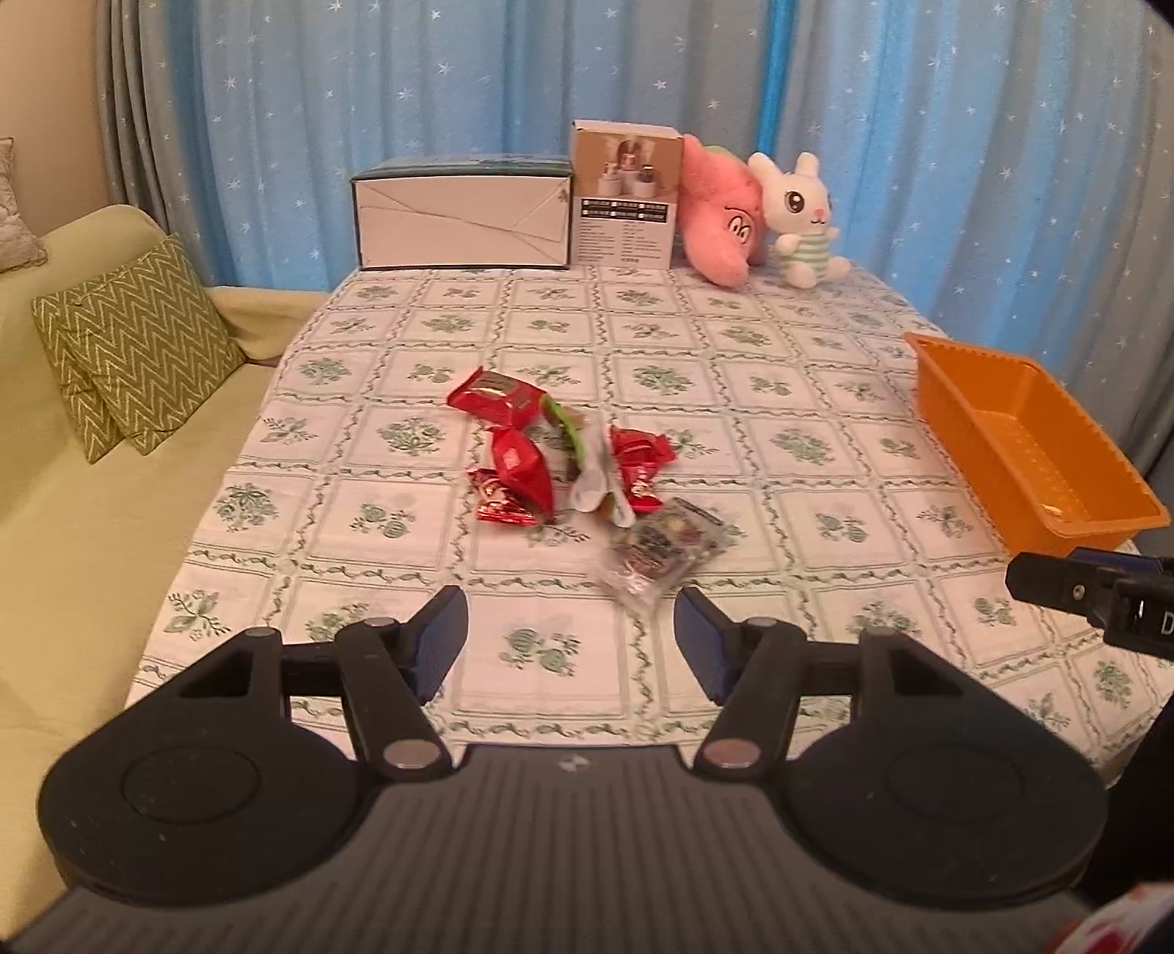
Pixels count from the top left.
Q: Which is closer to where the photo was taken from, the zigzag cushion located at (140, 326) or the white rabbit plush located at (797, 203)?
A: the white rabbit plush
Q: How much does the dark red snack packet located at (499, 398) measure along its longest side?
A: 6.3 cm
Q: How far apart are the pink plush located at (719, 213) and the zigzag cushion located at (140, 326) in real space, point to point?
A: 107.9 cm
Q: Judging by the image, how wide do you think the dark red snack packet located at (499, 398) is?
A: 3.6 cm
